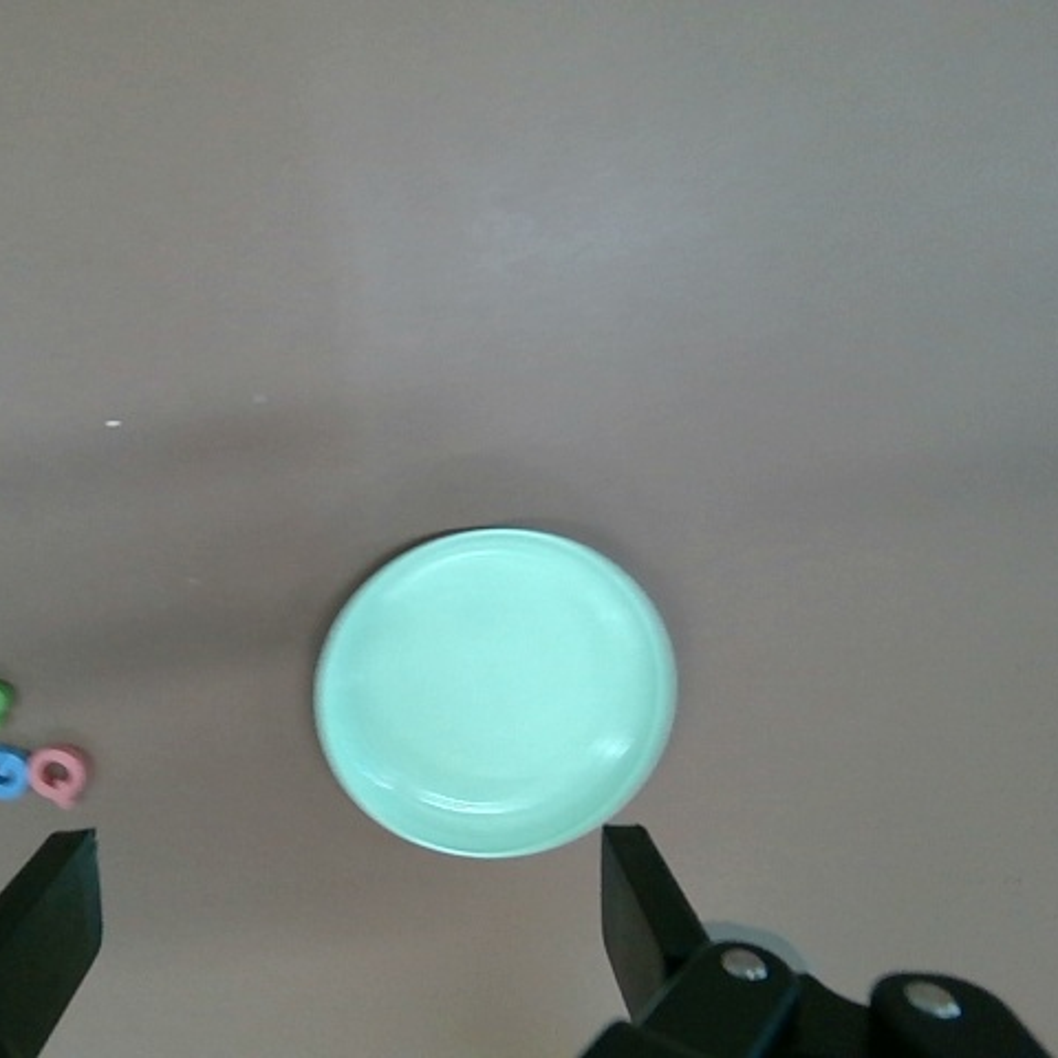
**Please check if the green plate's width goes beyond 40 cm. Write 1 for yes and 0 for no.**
0

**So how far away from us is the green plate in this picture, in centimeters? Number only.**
50.1

